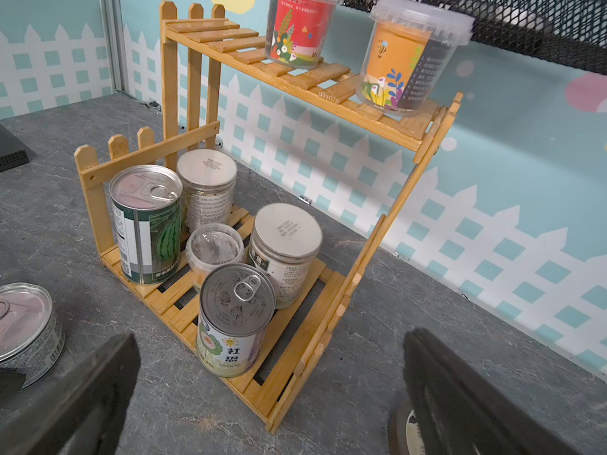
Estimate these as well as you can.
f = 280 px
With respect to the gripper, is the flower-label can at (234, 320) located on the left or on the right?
Left, no doubt.

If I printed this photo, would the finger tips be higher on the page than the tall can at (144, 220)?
No.

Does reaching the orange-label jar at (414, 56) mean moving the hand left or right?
Right.

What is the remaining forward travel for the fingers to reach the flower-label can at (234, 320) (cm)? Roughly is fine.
Approx. 12cm.

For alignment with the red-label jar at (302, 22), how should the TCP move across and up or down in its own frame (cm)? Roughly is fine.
Move the gripper 3cm right and 10cm up.

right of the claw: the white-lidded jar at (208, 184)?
no

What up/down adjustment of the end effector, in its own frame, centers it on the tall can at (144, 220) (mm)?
It's 69mm down in the gripper's frame.

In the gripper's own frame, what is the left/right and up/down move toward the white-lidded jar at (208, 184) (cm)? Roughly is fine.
Move the gripper 8cm left and 7cm down.

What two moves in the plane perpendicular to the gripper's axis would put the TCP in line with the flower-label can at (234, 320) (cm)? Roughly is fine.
Move the gripper 3cm left and 13cm down.

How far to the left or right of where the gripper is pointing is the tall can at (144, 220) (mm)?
Looks like 133mm left.

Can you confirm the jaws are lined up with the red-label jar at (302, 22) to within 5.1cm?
no

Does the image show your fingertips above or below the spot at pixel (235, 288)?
In the image, the fingertips are below the spot at pixel (235, 288).

